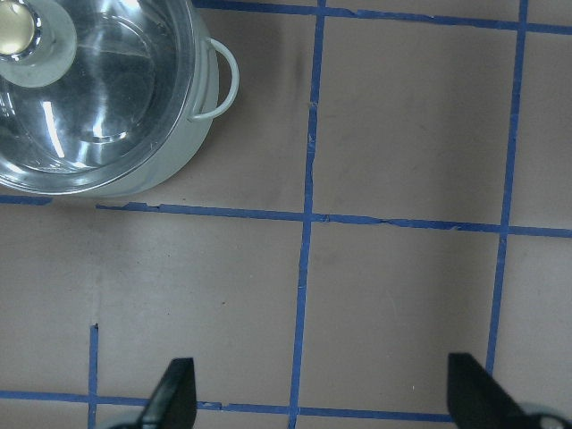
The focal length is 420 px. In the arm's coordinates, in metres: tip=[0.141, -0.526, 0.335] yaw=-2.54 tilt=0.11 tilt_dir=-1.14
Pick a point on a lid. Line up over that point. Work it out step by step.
Lid: at (96, 71)
Going straight down, the gripper lands at: (294, 262)
Offset right in the image ≈ -0.180 m
Offset up in the image ≈ 0.192 m
Image right, in the arm's axes = (cos(yaw), sin(yaw)) = (cos(-2.54), sin(-2.54)) = (-0.824, -0.566)
Image up, in the arm's axes = (-sin(yaw), cos(yaw)) = (0.566, -0.824)
Move = offset right · image right + offset up · image up = -0.180 · (-0.824, -0.566) + 0.192 · (0.566, -0.824) = (0.257, -0.056) m
Goal = tip + move = (0.141, -0.526) + (0.257, -0.056) = (0.398, -0.582) m
Length of the move = √(0.257² + (-0.056)²) = 0.263 m
Lined up already (within 0.02 m)? 0.263 ≥ 0.02, so no
